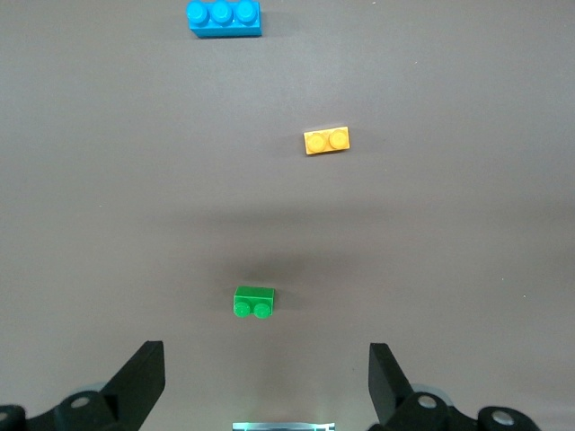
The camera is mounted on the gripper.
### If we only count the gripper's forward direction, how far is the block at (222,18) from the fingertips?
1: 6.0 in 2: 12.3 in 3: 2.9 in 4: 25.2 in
2

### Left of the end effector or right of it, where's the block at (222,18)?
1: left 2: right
1

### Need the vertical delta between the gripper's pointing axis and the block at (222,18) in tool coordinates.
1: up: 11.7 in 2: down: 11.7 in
1

